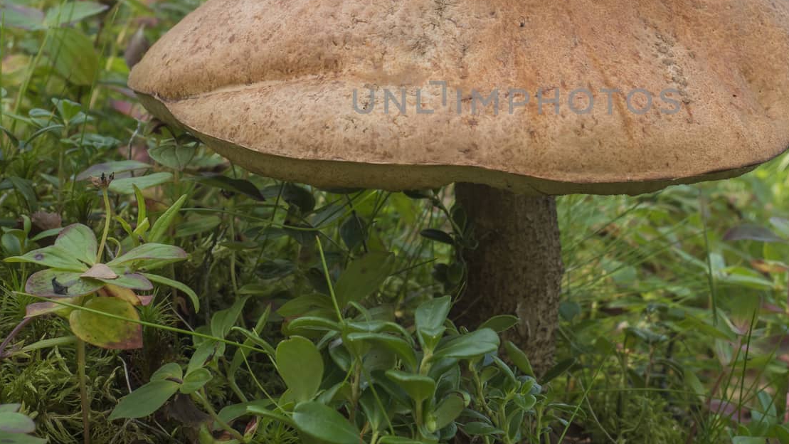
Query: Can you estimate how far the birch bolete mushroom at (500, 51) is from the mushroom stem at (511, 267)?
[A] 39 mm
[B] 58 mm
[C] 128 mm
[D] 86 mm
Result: [D]
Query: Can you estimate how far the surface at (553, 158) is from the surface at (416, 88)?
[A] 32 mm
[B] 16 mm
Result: [A]
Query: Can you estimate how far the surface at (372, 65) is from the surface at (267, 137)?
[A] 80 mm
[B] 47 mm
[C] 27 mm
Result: [C]
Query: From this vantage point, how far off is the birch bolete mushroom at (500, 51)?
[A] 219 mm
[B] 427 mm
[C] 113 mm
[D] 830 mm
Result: [A]
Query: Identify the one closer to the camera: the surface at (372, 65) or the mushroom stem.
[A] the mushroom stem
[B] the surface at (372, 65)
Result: [B]
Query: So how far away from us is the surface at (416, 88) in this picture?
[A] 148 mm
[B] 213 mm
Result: [B]
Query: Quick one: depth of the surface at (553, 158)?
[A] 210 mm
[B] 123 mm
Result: [A]
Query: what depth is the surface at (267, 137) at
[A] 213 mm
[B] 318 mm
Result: [A]
